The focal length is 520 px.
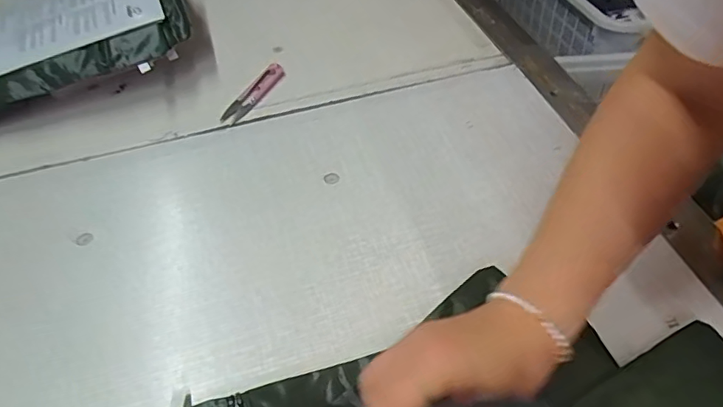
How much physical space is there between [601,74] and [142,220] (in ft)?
3.92

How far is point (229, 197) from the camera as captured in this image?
0.47 metres

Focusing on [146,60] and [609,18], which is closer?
[146,60]

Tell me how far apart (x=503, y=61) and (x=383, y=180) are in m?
0.23

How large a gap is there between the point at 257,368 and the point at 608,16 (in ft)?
5.11

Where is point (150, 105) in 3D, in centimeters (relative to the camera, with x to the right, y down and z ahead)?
(-23.0, -10.7, 56.3)

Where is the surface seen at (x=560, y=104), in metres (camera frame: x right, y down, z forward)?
(0.204, -0.102, 0.530)

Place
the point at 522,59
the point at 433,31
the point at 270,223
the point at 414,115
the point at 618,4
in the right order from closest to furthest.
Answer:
the point at 270,223
the point at 414,115
the point at 522,59
the point at 433,31
the point at 618,4

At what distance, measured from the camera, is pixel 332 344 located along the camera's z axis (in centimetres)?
37.4

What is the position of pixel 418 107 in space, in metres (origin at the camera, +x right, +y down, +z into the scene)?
(0.059, -0.100, 0.536)

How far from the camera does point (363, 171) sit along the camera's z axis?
48.2cm

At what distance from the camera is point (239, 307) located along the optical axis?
395 millimetres

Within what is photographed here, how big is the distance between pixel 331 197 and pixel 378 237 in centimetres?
6.2

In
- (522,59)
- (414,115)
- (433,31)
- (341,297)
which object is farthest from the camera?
(433,31)

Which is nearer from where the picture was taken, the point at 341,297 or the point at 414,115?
the point at 341,297

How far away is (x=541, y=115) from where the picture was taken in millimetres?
521

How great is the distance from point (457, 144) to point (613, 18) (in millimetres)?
1296

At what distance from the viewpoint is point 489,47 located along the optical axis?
61.0 cm

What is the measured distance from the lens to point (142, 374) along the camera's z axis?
0.37 meters

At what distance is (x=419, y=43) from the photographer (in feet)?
2.14

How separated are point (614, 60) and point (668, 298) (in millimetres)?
1112

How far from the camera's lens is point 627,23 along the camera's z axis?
1.50m

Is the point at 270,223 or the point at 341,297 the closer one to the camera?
the point at 341,297
